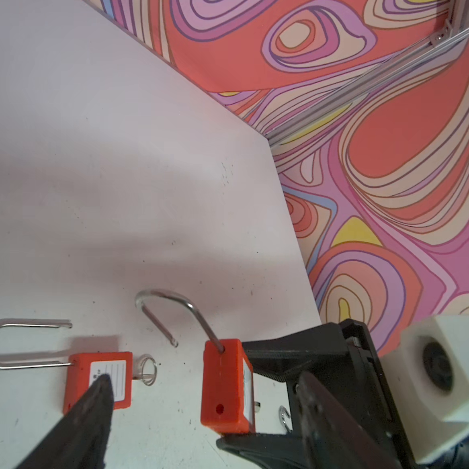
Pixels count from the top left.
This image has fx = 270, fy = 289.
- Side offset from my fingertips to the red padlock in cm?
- 1.3 cm to the right or so.
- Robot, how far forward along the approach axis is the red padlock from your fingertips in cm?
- The red padlock is 2.9 cm ahead.
